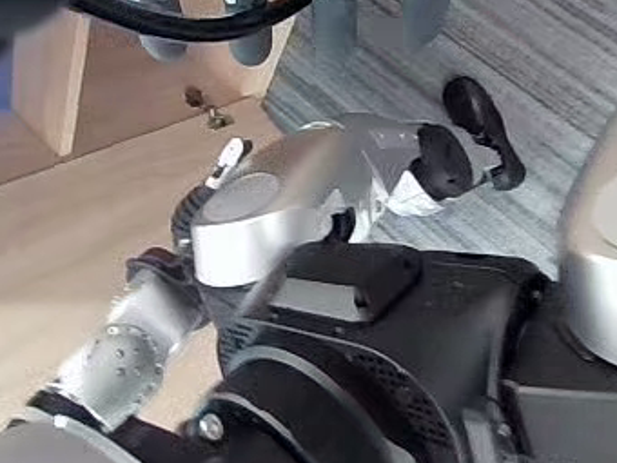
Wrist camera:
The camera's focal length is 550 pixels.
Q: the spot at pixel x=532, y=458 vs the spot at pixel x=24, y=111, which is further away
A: My answer is the spot at pixel x=24, y=111.
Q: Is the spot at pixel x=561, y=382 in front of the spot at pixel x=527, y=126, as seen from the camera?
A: Yes
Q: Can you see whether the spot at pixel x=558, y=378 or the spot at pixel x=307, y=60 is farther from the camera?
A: The spot at pixel x=307, y=60 is more distant.
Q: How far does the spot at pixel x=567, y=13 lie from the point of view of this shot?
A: The depth is 73.7 centimeters.
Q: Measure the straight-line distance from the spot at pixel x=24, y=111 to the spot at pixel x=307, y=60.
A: That's roughly 49.8 centimeters.
